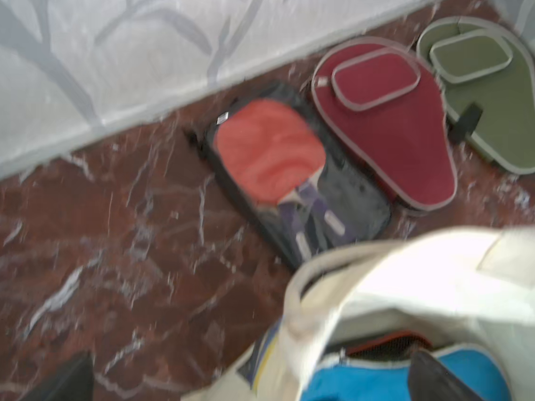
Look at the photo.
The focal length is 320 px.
### What is the remaining forward travel for the fingers to reach the red-faced paddle at column 267, row 149? Use a full sentence.
The forward distance from the fingertips along the gripper's axis to the red-faced paddle at column 267, row 149 is 38.5cm.

### The black case at column 353, row 201: nearer than 20cm to the end effector's fingertips? True or false?
False.

### Which way is the red-faced paddle at column 267, row 149 from the fingertips, left or right, and how far? Use a full sentence.
The left/right gap between the gripper fingers and the red-faced paddle at column 267, row 149 measures 2.5cm to the right.

